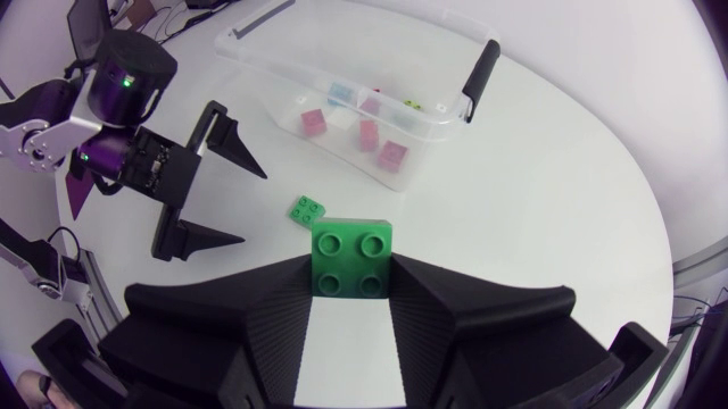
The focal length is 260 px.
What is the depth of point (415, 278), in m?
0.066
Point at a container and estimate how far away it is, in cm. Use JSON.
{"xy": [262, 92], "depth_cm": 30.6}
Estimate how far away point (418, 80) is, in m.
0.333
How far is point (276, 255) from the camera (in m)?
0.308
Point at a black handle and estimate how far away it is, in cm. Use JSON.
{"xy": [481, 68], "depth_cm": 17.8}
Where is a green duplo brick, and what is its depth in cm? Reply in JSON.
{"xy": [354, 260], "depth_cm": 9.5}
